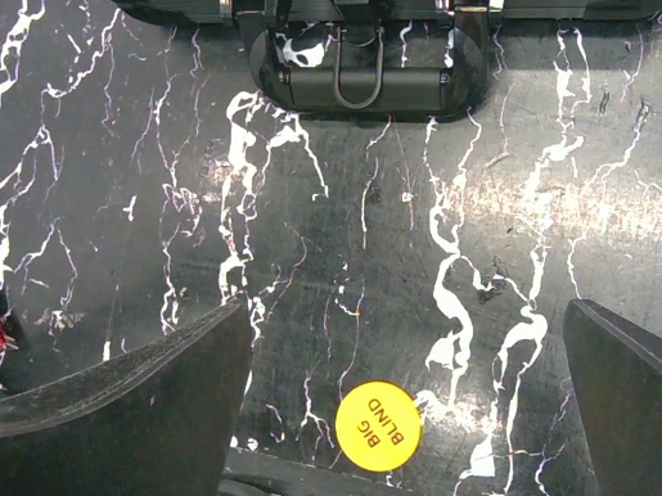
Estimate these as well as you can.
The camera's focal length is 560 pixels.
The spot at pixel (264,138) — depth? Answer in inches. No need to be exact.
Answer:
14 inches.
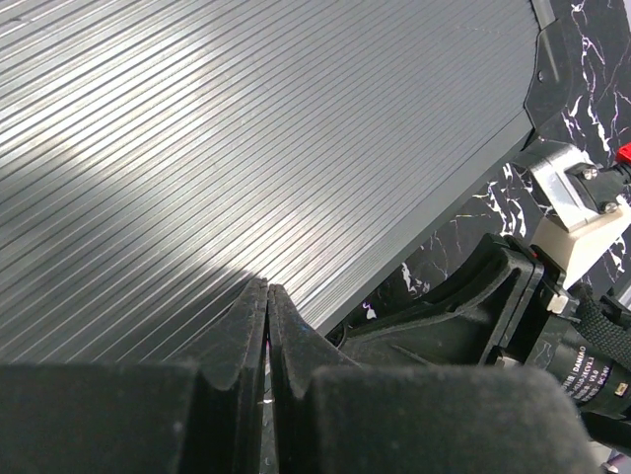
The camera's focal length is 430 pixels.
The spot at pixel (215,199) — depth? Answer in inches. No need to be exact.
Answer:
6 inches.
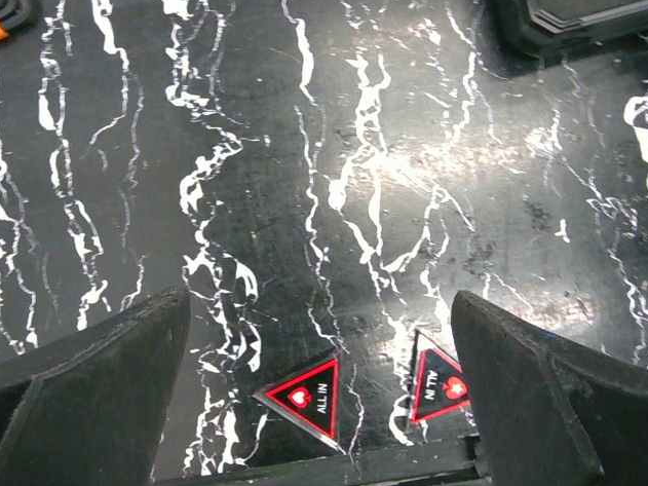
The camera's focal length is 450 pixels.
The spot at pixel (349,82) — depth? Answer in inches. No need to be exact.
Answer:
13 inches.
